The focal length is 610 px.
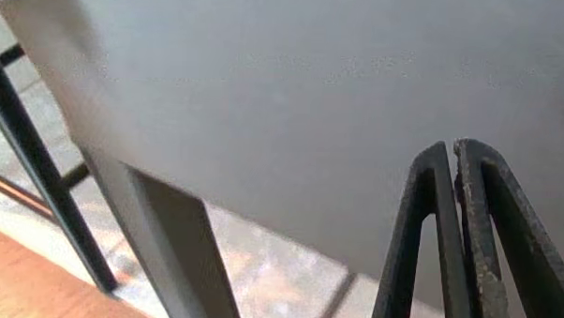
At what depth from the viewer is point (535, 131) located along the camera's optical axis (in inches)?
7.39

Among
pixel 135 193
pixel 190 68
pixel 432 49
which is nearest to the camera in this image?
pixel 432 49

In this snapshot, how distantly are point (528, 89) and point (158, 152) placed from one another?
253mm

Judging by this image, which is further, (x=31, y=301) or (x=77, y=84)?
(x=31, y=301)

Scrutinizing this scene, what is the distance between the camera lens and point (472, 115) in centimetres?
20.0

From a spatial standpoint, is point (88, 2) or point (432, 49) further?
point (88, 2)

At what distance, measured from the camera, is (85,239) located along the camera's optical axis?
0.97 m

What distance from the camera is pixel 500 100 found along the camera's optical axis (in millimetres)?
189

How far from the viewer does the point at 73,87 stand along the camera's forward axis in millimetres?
398

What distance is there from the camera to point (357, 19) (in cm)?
20.5

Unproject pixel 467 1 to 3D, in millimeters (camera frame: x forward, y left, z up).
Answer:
(172, -55, 47)

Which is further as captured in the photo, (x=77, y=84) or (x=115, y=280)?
(x=115, y=280)

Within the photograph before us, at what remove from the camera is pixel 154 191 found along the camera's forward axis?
18.15 inches

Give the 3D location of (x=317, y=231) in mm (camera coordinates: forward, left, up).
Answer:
(327, -20, -39)

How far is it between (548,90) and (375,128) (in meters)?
0.08

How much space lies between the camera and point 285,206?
0.33 metres

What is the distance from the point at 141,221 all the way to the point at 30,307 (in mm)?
628

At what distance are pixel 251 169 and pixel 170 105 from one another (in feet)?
0.17

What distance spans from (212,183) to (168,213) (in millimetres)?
122

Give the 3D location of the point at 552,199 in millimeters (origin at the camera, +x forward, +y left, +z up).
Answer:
(202, -96, -14)

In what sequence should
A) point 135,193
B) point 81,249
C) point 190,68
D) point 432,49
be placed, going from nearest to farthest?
point 432,49 < point 190,68 < point 135,193 < point 81,249

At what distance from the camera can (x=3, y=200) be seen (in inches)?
47.47

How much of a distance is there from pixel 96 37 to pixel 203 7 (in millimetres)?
95
